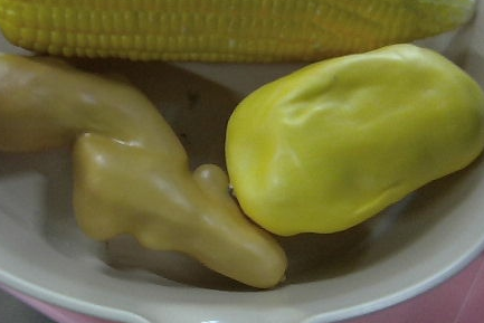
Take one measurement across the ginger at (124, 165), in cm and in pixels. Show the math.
Real size ≈ 4.7 cm
Edge pixels: (79, 226), (162, 117)
Size in pixels = √((162 - 79)² + (226 - 117)²) = 137 px
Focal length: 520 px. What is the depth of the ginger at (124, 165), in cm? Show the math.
Distance = focal length × real size / size in pixels = 520 × 4.7 / 137 = 17.8 cm
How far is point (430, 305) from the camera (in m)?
0.36
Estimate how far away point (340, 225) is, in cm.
16.8
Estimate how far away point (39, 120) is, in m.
0.17
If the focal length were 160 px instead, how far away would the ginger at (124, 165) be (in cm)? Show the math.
Distance = focal length × real size / size in pixels = 160 × 4.7 / 137 = 5.5 cm
